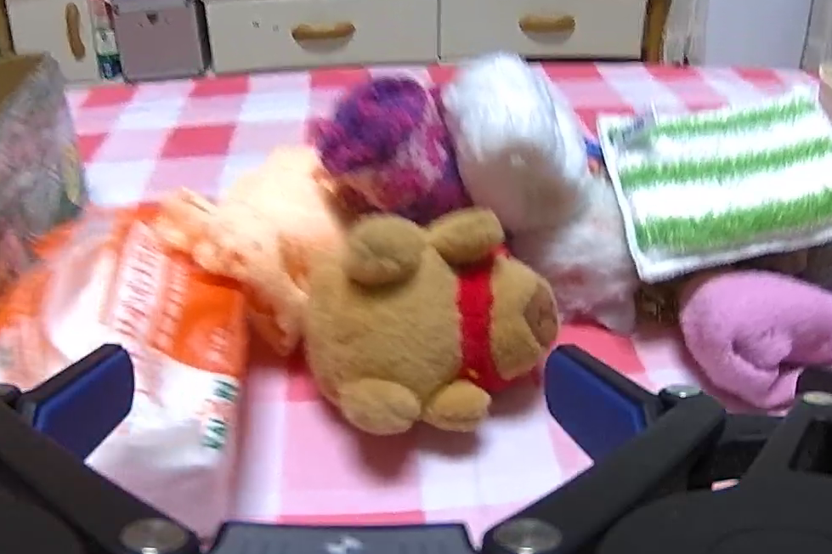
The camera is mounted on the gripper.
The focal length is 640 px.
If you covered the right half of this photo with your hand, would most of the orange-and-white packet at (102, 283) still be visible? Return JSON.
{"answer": "yes"}
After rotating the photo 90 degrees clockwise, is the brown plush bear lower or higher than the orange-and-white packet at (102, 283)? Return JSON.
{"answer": "lower"}
